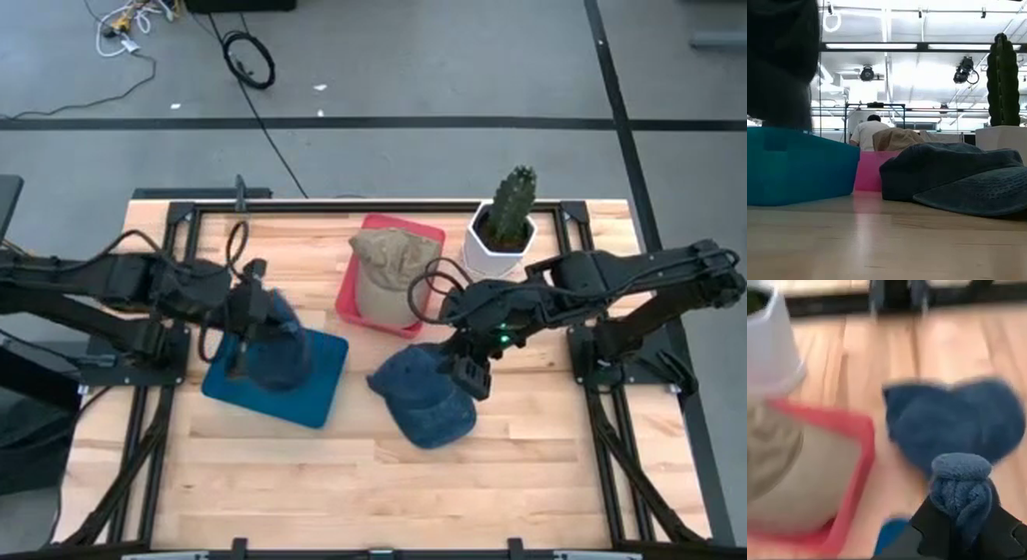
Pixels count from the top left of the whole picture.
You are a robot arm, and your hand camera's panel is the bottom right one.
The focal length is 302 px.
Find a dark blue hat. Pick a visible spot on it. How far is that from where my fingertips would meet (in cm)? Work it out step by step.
Where the fingertips would meet: pixel (957, 503), depth ≈ 11.0 cm
Dark blue hat: pixel (954, 422), depth ≈ 40.3 cm
Forward = object depth - fingertip depth = 40.3 - 11.0 = 29.3 cm
Right of the fingertips ≈ 2.4 cm
Down from the fingertips ≈ -5.7 cm
Distance = √(forward² + right² + down²) = √(29.3² + 2.4² + (-5.7)²) = 29.9 cm
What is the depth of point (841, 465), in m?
0.379
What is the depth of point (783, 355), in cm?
48.7
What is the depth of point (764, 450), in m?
0.334
